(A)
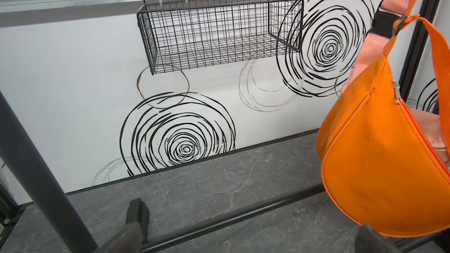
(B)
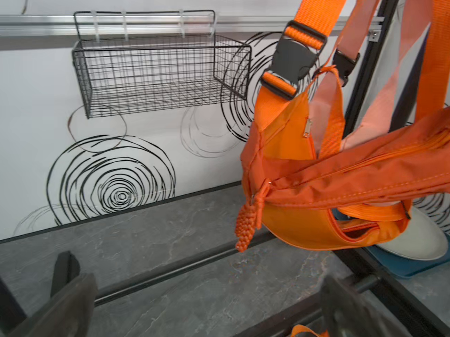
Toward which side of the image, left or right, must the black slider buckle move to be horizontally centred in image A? left
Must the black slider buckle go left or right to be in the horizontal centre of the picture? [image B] left
